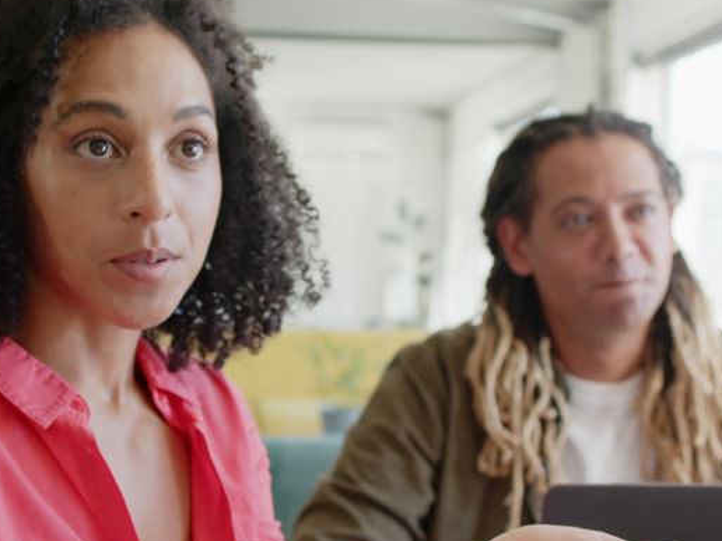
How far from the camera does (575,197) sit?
1.80 meters

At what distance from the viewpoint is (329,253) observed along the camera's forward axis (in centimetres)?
352

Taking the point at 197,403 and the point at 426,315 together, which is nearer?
the point at 197,403

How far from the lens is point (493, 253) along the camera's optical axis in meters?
1.95

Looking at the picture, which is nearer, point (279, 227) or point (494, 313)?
point (279, 227)

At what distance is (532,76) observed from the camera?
3.82 meters

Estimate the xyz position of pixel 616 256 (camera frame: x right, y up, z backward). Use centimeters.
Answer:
(36, 2, -174)

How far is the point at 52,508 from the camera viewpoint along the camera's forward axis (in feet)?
3.23

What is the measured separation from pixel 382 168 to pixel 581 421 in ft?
6.27

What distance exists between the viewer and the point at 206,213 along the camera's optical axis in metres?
1.09

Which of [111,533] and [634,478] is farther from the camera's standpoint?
[634,478]

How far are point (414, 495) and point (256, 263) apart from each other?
0.55m

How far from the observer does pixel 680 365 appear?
5.86 ft

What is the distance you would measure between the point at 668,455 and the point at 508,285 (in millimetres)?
351

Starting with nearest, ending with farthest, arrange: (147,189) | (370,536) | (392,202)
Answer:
(147,189), (370,536), (392,202)

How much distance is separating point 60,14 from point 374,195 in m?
2.58

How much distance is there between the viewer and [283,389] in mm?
3387

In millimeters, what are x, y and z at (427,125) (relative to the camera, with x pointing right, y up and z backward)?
(195, 429, -3636)

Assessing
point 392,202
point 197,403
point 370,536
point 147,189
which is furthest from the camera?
point 392,202

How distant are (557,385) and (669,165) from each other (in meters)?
0.40

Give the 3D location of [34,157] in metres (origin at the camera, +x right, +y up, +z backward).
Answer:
(-0.28, 0.10, -1.05)

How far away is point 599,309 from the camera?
176cm

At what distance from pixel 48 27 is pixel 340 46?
2616 millimetres
